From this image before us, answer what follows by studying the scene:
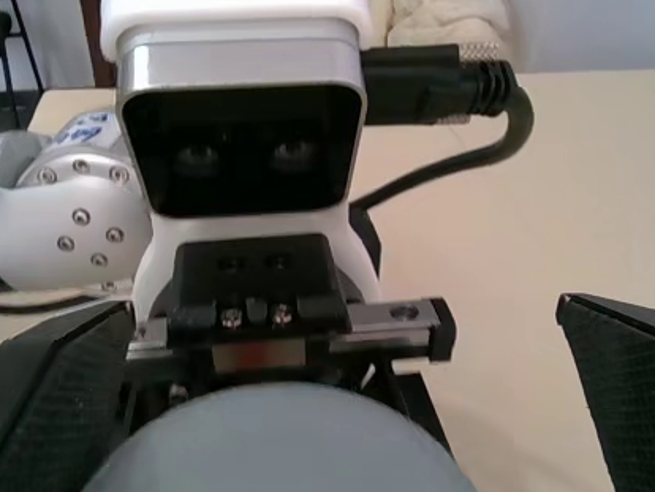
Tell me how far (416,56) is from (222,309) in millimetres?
62

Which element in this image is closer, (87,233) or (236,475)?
(236,475)

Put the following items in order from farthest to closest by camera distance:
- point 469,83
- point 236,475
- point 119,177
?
point 119,177 > point 469,83 > point 236,475

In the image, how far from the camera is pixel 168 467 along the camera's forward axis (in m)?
0.07

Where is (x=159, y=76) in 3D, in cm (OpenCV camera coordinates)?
(-2.6, -2.7, 9.8)

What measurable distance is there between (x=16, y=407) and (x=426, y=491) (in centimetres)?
4.8

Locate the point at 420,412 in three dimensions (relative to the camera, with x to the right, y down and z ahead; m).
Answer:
(0.019, 0.035, 0.132)

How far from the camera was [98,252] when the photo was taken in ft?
0.65

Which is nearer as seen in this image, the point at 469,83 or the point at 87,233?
the point at 469,83

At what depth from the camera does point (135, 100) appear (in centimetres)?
9.9

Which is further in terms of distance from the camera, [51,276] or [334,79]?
[51,276]

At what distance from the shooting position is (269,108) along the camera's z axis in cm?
10.6

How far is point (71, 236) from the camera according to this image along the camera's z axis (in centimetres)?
19.3

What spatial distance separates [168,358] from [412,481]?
0.207 ft

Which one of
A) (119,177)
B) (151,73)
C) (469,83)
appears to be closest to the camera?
(151,73)

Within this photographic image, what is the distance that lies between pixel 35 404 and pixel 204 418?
0.02m

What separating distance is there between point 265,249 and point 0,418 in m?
0.08

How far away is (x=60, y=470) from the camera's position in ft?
0.23

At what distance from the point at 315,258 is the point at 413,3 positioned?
3.952 feet

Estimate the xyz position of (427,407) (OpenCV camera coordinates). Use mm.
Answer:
(21, 34, 133)

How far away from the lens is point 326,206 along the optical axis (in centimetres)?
13.7

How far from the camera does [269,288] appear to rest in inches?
5.08

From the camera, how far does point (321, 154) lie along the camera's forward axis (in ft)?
0.39
